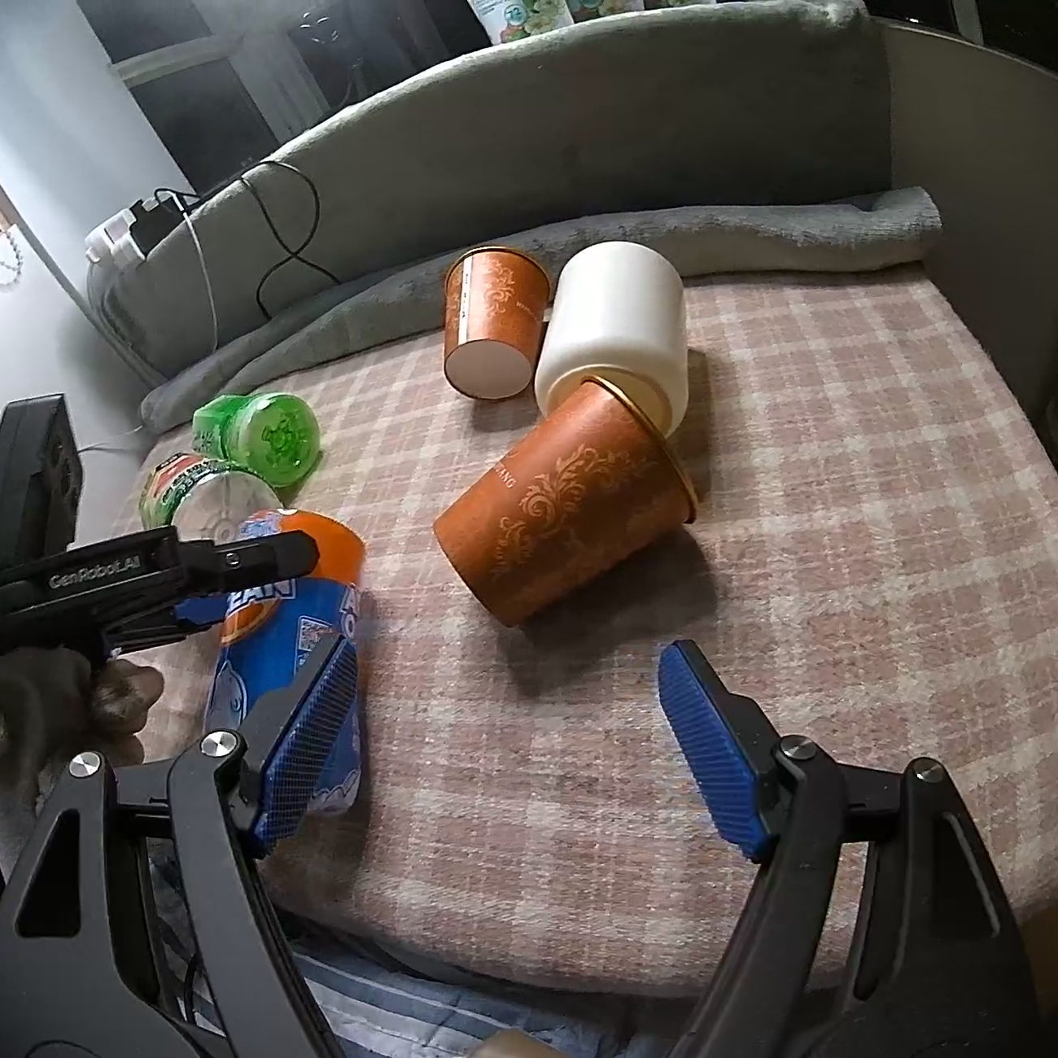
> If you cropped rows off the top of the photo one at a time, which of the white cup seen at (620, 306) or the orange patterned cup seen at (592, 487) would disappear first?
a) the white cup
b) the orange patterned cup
a
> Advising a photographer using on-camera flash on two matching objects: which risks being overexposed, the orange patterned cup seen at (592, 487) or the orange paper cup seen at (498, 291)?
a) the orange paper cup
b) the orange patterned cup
b
